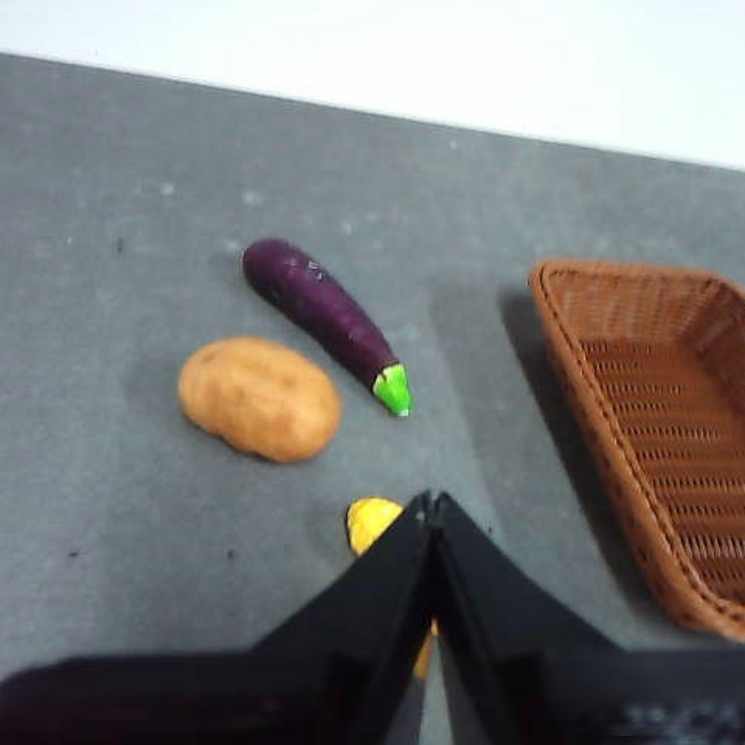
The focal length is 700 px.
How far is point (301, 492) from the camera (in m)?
0.397
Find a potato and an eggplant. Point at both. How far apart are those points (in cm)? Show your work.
Potato: pixel (256, 395), depth: about 37.0 cm
Eggplant: pixel (284, 275), depth: about 47.2 cm
Gap in the image plane: about 7.7 cm
Depth gap = 47.2 - 37.0 = 10.2 cm
Straight-line distance = sqrt(gap in the image plane^2 + depth gap^2) = sqrt(7.7^2 + 10.2^2) = 12.8 cm
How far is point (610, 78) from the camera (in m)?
0.778
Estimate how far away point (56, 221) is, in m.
0.501
